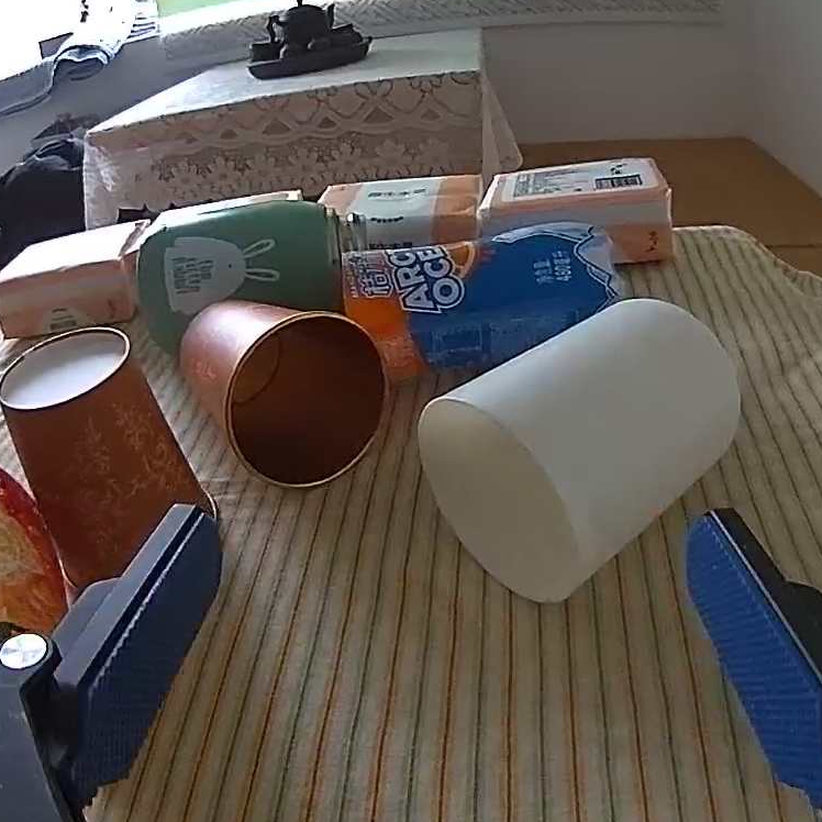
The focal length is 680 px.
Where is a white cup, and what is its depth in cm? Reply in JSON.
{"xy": [554, 457], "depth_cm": 18.1}
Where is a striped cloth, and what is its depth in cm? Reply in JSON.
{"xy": [401, 775], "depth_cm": 16.5}
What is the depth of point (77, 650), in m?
0.071
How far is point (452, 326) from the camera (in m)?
0.301
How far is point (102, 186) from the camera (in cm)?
111.2
